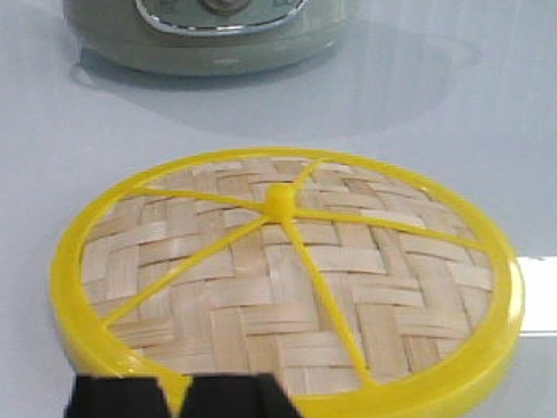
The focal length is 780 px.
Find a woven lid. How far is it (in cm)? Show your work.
Position in the image: (336, 274)
Edge pixels: (71, 226), (510, 350)
Span in pixels = √((510 - 71)² + (350 - 226)²) = 456 px
Physical span ≈ 21.5 cm
Distance = focal length · physical span / span in pixels = 780 · 21.5 / 456 = 36.8 cm
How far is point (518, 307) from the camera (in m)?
0.343
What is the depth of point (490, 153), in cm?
50.4
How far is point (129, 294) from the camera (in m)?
0.355
